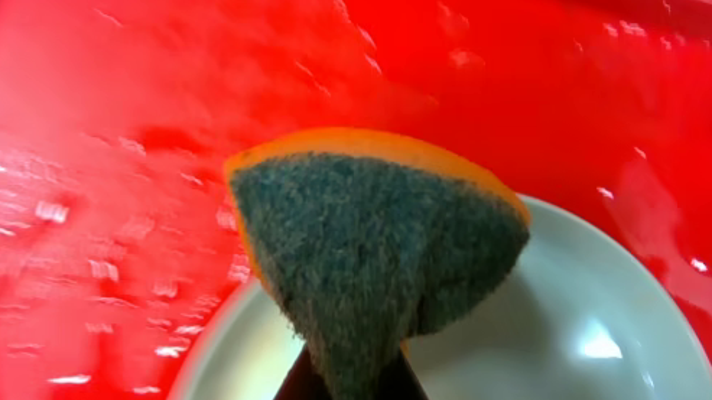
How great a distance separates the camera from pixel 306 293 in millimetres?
80

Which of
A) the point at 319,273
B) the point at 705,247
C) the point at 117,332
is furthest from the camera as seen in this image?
the point at 705,247

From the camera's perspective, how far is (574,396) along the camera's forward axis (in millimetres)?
172

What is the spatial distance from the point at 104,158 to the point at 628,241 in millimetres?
197

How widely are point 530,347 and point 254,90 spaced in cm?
13.6

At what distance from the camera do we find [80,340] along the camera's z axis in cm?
14.4

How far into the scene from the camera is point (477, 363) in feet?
0.55

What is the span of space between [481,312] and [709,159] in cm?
12.5

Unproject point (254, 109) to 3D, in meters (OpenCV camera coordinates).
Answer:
(-0.036, -0.032, 0.165)

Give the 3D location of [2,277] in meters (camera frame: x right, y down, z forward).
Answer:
(-0.109, 0.024, 0.143)

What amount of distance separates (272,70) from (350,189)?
100 mm

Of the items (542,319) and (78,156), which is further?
(542,319)

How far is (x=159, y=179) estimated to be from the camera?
6.13 inches

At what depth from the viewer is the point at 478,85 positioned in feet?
0.60

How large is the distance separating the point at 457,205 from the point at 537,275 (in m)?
0.10

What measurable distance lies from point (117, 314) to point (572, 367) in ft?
0.52

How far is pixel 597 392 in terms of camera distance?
17.4cm

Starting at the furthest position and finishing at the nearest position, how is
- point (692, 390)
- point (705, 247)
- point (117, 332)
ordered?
point (705, 247) → point (692, 390) → point (117, 332)

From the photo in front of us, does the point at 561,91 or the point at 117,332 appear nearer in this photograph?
the point at 117,332

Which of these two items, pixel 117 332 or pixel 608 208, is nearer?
pixel 117 332

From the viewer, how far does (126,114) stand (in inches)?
6.16

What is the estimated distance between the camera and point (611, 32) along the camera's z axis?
199 mm

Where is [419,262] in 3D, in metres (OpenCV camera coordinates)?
(0.011, 0.011, 0.084)
